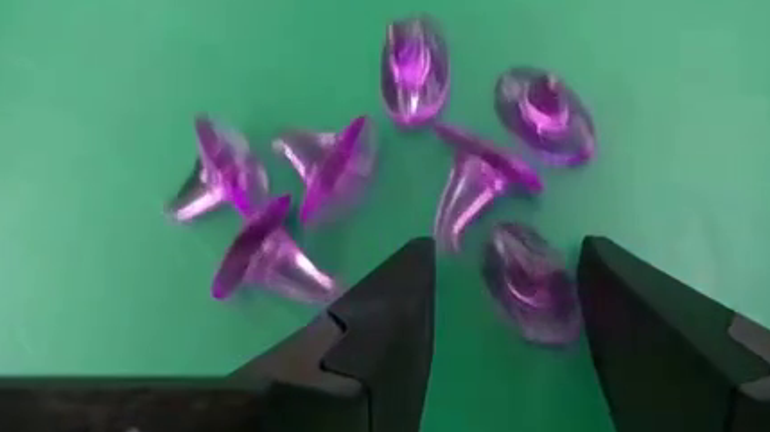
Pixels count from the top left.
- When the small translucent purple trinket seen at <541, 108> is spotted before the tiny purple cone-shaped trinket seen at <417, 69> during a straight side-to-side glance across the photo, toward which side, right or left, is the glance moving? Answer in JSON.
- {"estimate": "left"}
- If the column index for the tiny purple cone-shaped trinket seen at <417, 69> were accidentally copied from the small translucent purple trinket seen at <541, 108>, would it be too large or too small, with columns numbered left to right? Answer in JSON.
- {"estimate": "too large"}
